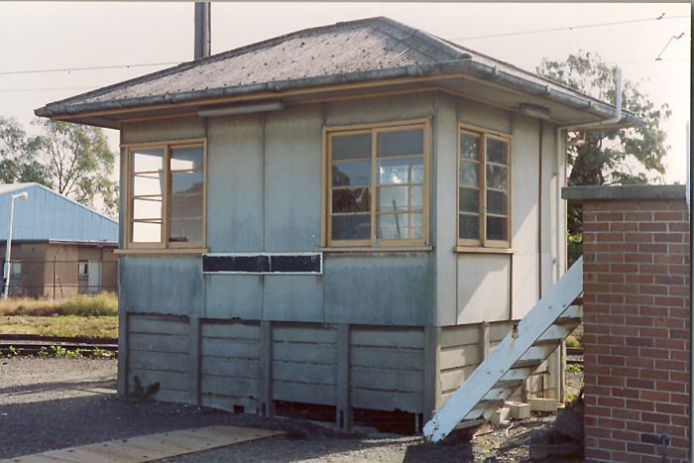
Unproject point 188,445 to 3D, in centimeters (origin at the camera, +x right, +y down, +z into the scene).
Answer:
(-153, 207, 912)

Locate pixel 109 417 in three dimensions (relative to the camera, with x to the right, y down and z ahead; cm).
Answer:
(-275, 216, 1091)

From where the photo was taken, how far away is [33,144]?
4400 cm

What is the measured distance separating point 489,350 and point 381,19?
4.21 m

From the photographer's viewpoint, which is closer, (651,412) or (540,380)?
(651,412)

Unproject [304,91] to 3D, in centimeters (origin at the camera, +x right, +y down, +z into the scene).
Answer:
(-44, -147, 991)

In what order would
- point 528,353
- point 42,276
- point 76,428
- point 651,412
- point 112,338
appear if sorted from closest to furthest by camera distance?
point 651,412, point 528,353, point 76,428, point 112,338, point 42,276

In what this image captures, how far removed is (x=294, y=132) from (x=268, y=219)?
42.1 inches

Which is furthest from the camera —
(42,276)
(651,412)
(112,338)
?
(42,276)

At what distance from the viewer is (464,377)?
10336 millimetres

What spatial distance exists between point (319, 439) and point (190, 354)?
2.49 metres

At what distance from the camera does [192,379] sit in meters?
11.6

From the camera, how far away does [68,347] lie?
1873cm

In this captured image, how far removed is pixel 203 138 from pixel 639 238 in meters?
6.06

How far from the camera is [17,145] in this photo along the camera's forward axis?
42125 mm

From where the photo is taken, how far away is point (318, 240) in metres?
10.6

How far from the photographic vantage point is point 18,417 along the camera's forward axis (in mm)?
10867

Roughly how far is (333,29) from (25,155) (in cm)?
3674

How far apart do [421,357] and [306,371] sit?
1.52 m

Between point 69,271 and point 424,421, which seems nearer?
point 424,421

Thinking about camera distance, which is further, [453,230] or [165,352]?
[165,352]

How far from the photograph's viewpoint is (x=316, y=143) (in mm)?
10586

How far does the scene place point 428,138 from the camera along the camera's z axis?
976 cm
